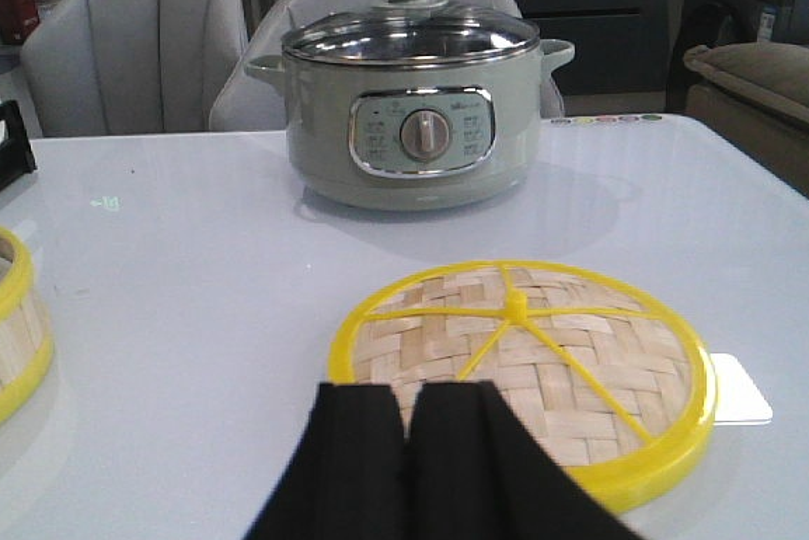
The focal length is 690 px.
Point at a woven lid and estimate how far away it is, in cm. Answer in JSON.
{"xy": [604, 375], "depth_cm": 36.0}
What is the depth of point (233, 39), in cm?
138.8
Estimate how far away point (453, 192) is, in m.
0.59
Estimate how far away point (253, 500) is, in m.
0.34
